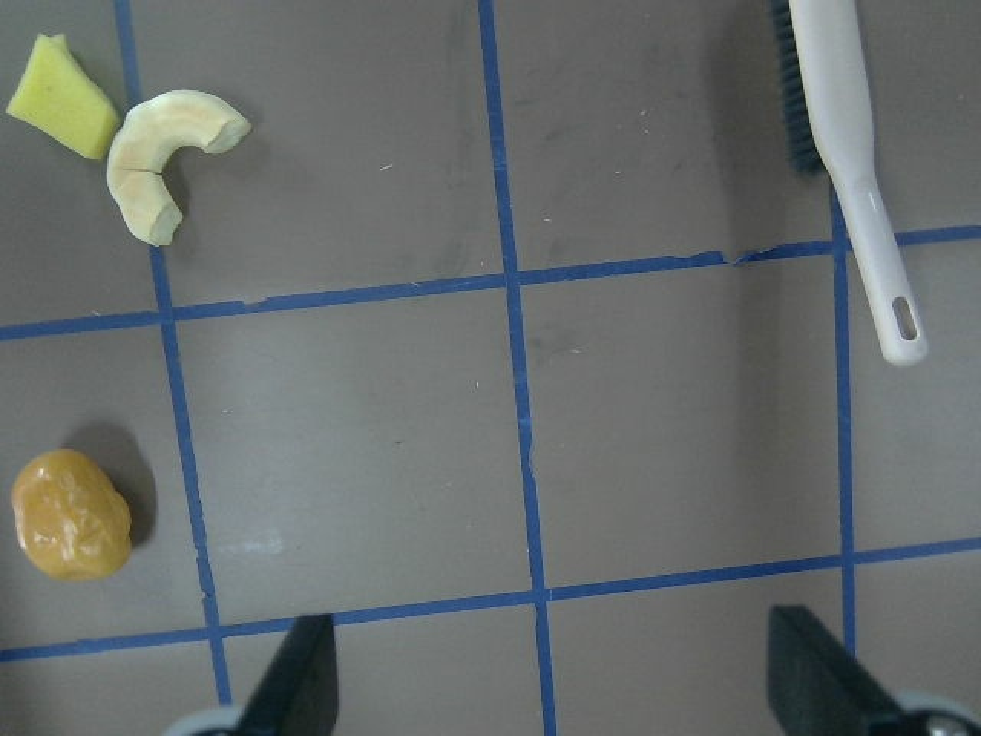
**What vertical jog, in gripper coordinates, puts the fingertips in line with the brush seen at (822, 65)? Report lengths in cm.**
21.7 cm up

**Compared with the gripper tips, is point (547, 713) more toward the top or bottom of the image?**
bottom

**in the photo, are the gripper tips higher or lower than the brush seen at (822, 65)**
lower

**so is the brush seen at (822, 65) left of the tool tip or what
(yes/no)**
no

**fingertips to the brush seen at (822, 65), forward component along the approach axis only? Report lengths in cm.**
approx. 30.7 cm

